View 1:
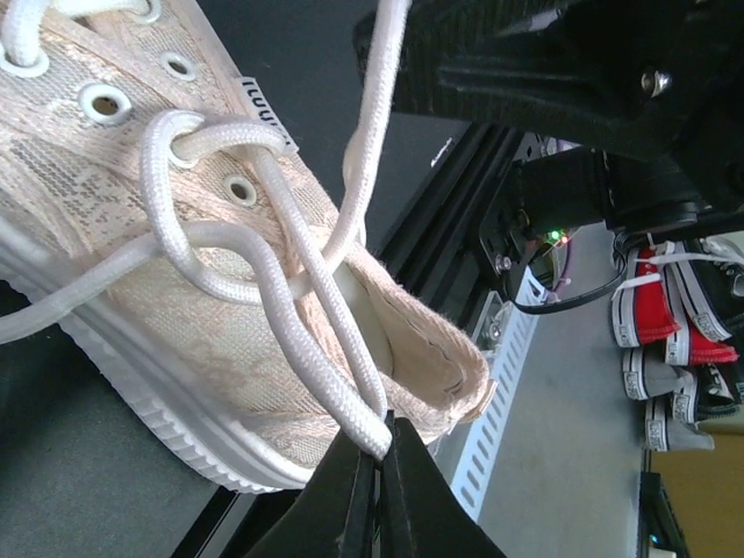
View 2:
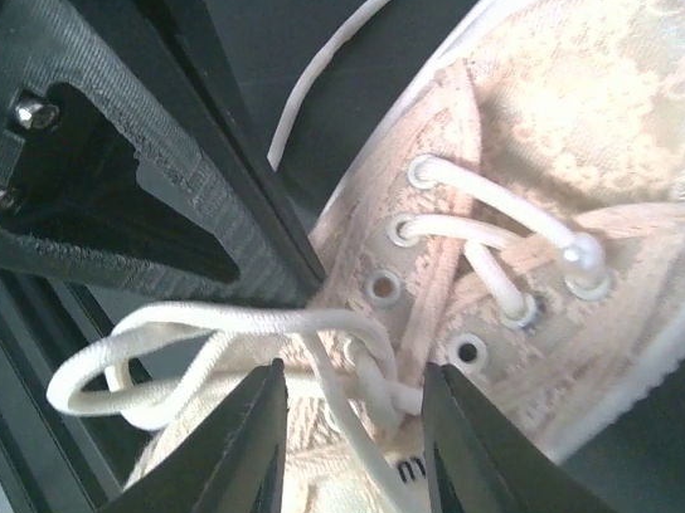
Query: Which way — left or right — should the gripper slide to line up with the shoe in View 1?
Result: Left.
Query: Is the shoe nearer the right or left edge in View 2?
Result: Right.
